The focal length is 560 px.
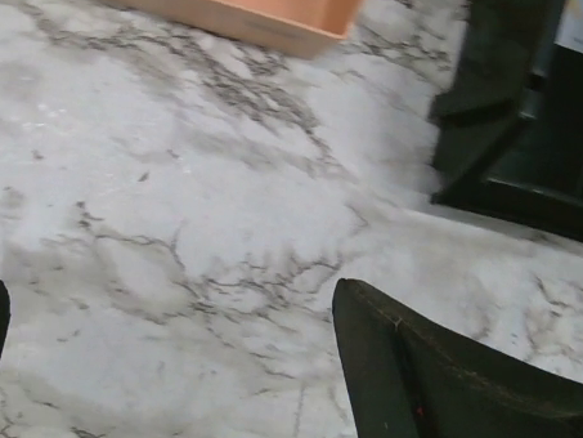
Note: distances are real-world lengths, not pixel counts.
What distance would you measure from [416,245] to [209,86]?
15.0cm

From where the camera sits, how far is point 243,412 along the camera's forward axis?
31.0cm

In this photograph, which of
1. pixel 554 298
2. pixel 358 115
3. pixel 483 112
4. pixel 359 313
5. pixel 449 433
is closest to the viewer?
pixel 449 433

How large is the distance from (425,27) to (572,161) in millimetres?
122

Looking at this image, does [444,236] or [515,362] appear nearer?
[515,362]

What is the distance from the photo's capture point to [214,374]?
0.996 feet

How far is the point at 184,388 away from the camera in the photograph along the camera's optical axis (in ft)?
0.979

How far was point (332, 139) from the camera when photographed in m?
0.320

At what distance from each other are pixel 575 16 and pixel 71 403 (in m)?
0.367

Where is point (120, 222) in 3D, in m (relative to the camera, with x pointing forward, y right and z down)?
(0.284, -0.090, 0.002)

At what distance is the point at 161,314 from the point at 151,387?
0.130 feet

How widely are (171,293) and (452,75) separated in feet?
0.670

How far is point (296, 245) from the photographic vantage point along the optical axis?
31.6 centimetres

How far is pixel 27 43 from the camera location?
26.5 cm

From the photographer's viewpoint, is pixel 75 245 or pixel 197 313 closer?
pixel 75 245

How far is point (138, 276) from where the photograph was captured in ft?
0.945

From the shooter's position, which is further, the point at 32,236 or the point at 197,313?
the point at 197,313

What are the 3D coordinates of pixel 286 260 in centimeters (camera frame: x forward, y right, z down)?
(31.4, -0.4, 2.3)

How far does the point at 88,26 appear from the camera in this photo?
275 mm

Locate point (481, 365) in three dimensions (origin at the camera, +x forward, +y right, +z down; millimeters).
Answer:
(93, 29, 23)

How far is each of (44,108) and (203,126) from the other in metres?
0.084

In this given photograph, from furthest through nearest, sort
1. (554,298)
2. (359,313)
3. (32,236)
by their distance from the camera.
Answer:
(554,298)
(32,236)
(359,313)

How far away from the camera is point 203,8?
0.268m
